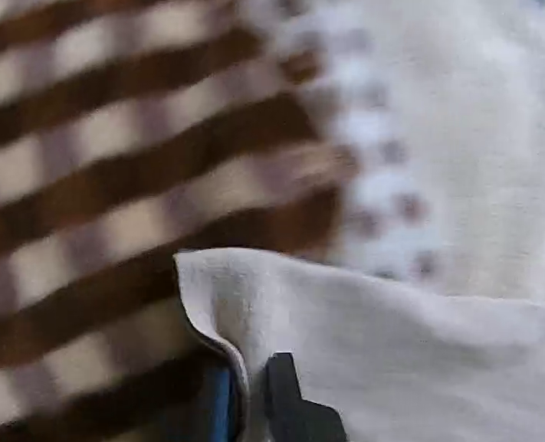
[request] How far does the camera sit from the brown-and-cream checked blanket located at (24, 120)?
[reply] 121 mm.
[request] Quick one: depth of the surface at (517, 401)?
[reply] 133 mm.
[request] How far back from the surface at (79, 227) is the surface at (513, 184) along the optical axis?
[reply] 33 mm.
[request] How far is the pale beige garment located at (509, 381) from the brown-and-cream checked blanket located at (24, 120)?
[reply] 172 mm.
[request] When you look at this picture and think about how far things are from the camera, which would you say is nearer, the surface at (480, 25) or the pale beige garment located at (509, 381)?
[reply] The pale beige garment located at (509, 381).
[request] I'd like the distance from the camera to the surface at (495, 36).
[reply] 166 mm.
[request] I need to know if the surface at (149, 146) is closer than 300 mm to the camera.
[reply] Yes.
